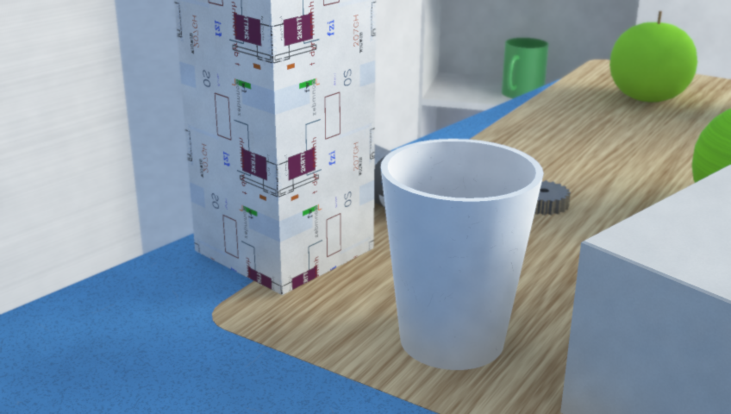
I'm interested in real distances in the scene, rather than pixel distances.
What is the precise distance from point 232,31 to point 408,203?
12.4 cm

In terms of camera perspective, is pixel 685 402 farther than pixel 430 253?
No

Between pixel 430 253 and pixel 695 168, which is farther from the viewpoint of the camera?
pixel 695 168

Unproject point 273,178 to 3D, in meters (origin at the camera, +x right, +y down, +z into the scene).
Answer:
(-0.044, -0.014, 0.431)

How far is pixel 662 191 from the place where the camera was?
57.9 centimetres

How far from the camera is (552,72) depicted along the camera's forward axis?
205.1 centimetres

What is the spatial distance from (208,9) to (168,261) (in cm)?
14.3

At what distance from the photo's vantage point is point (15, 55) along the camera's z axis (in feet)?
4.959

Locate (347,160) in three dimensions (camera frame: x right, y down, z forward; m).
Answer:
(-0.009, -0.024, 0.464)

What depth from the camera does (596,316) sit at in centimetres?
34.4

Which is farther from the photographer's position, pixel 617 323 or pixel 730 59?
pixel 730 59

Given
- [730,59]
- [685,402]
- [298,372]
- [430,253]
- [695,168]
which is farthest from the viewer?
[730,59]

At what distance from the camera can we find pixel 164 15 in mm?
4800

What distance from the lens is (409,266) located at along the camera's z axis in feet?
1.254

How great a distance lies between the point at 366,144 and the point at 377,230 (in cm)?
7.1

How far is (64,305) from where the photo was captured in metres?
0.448

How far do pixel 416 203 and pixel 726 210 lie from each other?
0.410 ft

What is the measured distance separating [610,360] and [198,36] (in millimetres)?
243

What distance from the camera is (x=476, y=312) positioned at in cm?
38.4

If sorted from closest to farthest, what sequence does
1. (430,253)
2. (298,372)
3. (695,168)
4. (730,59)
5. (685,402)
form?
1. (685,402)
2. (430,253)
3. (298,372)
4. (695,168)
5. (730,59)

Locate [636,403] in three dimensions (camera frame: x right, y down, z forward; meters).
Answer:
(0.103, 0.074, 0.341)

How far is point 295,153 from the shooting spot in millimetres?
433

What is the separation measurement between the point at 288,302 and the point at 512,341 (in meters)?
0.113
